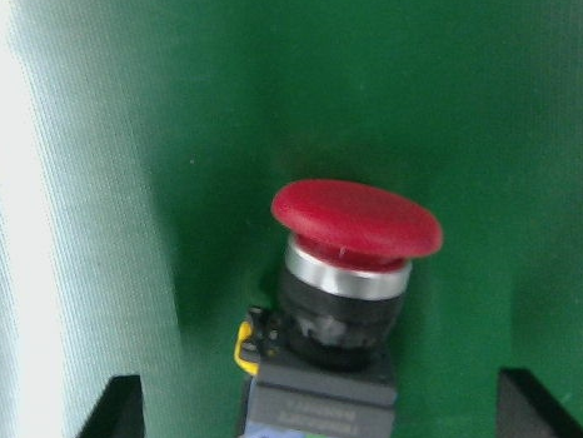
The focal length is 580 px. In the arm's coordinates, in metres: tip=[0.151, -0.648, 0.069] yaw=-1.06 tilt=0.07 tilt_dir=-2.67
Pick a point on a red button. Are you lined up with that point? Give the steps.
Red button: pixel (352, 224)
Where the gripper would land: (315, 383)
Error right in the image ≈ 0.008 m
Error up in the image ≈ 0.051 m
Image right, in the arm's axes = (cos(yaw), sin(yaw)) = (cos(-1.06), sin(-1.06)) = (0.489, -0.872)
Image up, in the arm's axes = (-sin(yaw), cos(yaw)) = (0.872, 0.489)
Move = error right · image right + error up · image up = 0.008 · (0.489, -0.872) + 0.051 · (0.872, 0.489) = (0.048, 0.018) m
Goal = tip + move = (0.151, -0.648) + (0.048, 0.018) = (0.199, -0.630) m
Length of the move = √(0.048² + 0.018²) = 0.051 m
Lined up (within 0.02 m)? 0.051 ≥ 0.02, so no
